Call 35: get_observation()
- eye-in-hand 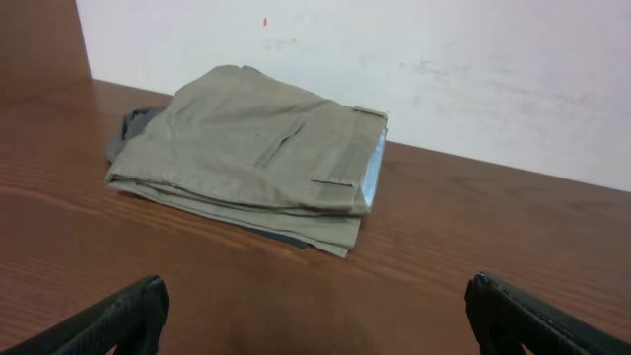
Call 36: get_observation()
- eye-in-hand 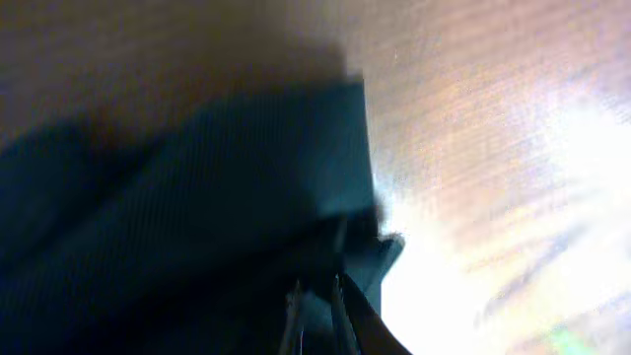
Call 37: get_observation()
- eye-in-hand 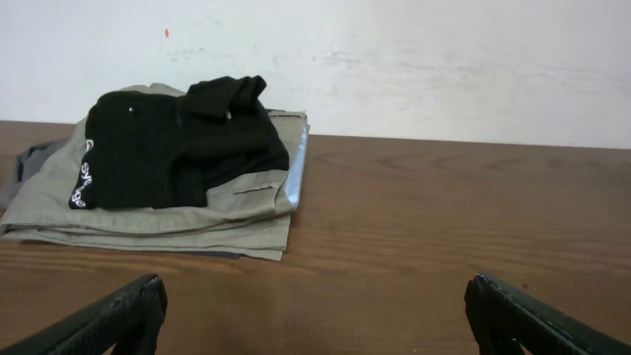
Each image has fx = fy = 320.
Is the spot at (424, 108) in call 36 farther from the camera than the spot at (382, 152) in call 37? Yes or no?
no
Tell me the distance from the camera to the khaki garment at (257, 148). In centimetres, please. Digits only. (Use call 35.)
38.0
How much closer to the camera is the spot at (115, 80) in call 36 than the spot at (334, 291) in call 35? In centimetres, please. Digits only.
22.2
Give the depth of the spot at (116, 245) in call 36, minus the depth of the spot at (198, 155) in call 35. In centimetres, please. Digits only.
-27.5
